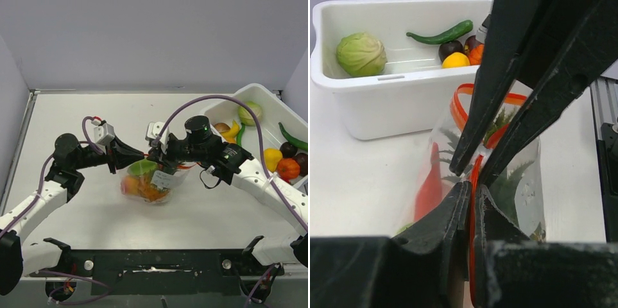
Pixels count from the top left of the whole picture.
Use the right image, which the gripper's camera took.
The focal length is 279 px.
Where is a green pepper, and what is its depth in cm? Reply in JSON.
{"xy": [449, 36], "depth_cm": 67.6}
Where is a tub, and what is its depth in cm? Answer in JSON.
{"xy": [400, 109], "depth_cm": 46.6}
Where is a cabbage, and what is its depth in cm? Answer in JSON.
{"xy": [361, 54], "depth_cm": 56.9}
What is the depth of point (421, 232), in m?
0.083
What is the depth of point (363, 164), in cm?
48.0
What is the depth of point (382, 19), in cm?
62.0
